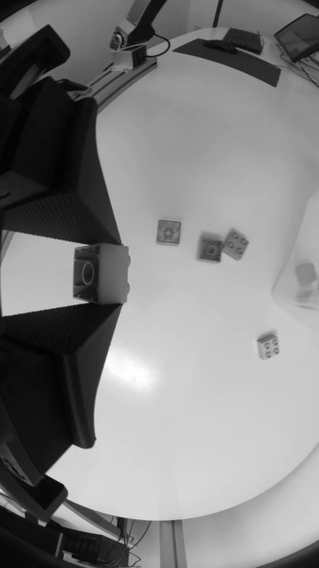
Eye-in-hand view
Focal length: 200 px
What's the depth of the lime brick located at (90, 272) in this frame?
about 11 centimeters
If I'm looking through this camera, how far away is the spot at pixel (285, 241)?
about 31 centimeters
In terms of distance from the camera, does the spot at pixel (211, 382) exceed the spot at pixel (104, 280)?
yes
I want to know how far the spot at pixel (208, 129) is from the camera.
about 31 centimeters
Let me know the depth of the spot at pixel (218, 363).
about 29 centimeters
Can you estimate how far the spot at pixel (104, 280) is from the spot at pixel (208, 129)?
about 37 centimeters
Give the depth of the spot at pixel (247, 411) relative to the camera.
about 29 centimeters
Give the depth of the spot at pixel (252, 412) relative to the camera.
about 29 centimeters
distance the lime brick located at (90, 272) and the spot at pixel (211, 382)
about 27 centimeters
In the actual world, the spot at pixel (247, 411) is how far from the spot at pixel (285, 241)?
about 31 centimeters
